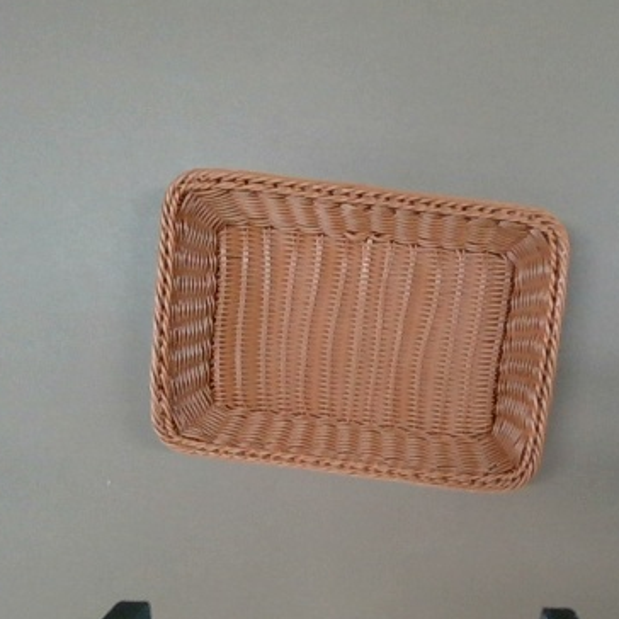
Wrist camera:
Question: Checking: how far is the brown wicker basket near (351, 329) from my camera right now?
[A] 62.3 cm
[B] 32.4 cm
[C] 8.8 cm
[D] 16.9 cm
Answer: A

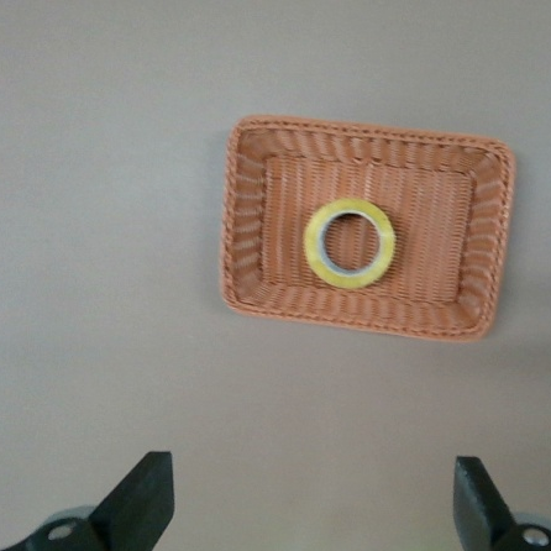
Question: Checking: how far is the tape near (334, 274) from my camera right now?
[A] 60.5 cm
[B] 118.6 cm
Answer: A

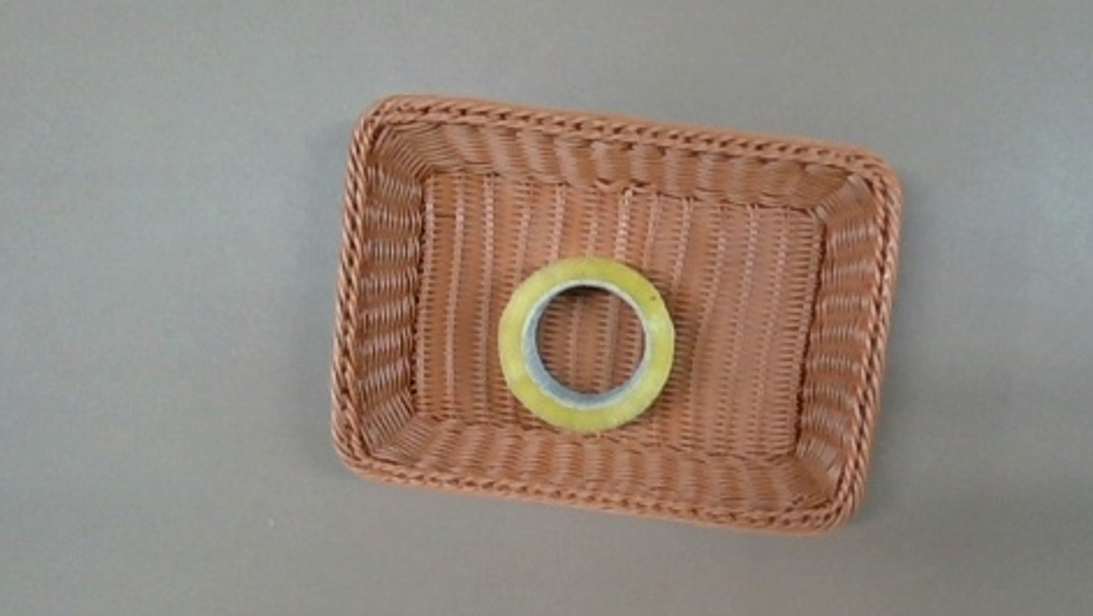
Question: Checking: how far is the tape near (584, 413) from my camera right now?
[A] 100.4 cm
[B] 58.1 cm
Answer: B

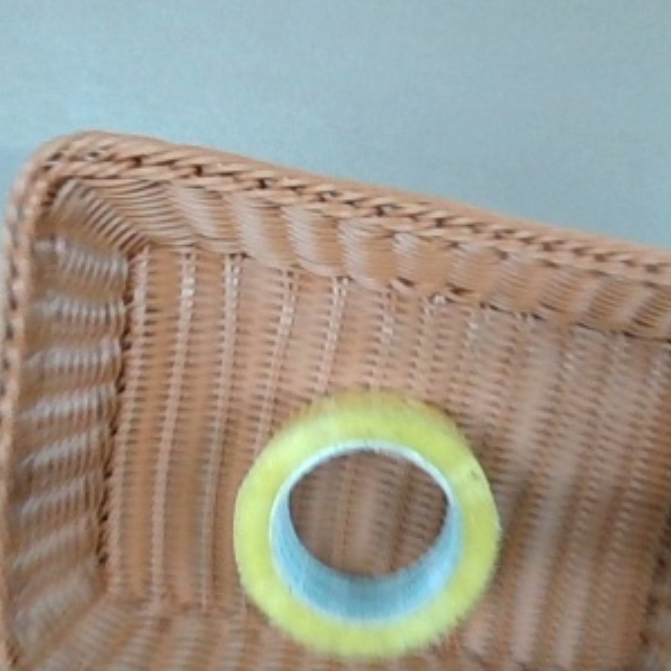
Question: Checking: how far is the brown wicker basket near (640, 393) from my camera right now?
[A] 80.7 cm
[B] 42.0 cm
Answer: B

